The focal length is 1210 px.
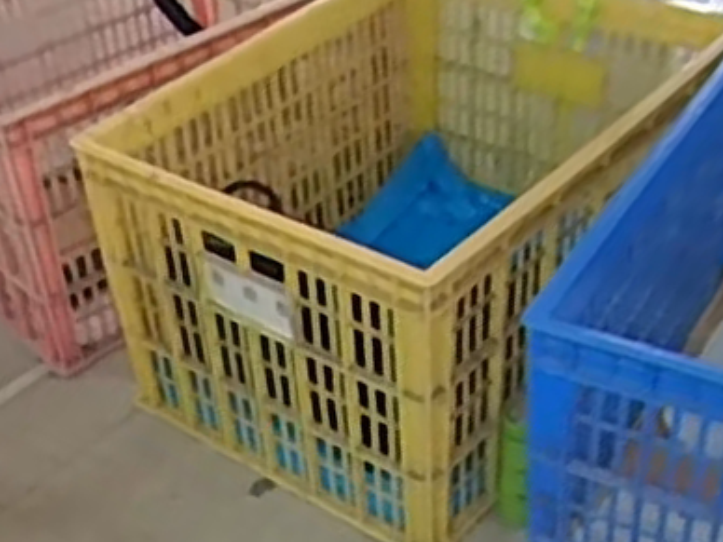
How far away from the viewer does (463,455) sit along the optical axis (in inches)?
67.02

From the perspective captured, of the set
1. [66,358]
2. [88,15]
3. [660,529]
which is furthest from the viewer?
[88,15]

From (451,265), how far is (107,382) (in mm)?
942

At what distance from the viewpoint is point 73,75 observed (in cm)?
272.1

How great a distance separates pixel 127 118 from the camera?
1.81 metres

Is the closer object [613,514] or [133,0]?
[613,514]

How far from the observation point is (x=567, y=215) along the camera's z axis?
1.65 meters

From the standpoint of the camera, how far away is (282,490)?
1.86 m

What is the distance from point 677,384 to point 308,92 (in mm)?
1051

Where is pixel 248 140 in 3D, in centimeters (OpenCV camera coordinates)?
(-19.1, -22.0, 205.3)

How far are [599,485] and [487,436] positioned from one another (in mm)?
277

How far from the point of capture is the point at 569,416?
1404 millimetres

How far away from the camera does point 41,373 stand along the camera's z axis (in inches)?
86.40

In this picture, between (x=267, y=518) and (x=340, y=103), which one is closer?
(x=267, y=518)

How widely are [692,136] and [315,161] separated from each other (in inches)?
28.39

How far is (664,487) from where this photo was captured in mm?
1446

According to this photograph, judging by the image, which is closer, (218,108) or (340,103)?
(218,108)

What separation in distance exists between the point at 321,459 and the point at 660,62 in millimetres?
875

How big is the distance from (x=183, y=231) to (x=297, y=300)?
21.4 cm

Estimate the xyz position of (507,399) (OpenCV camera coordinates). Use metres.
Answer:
(0.203, 0.180, 1.705)

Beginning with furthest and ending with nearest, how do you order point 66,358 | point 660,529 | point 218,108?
point 66,358, point 218,108, point 660,529

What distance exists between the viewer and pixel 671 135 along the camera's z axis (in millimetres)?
1723

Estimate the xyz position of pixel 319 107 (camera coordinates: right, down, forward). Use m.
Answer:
(-0.076, -0.293, 2.193)
